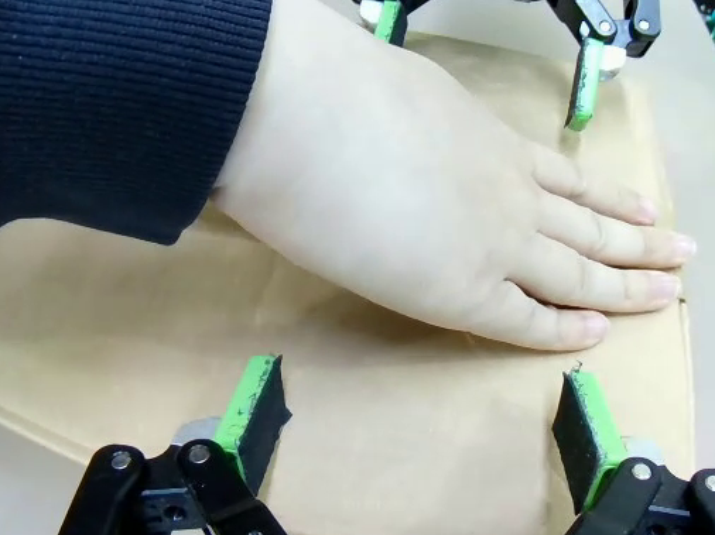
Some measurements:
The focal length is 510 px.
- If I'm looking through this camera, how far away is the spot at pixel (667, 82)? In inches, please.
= 15.9
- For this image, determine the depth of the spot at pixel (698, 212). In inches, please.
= 12.7
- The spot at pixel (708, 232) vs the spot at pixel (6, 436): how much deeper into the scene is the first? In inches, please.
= 2.8
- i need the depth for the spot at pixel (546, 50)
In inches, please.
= 16.6
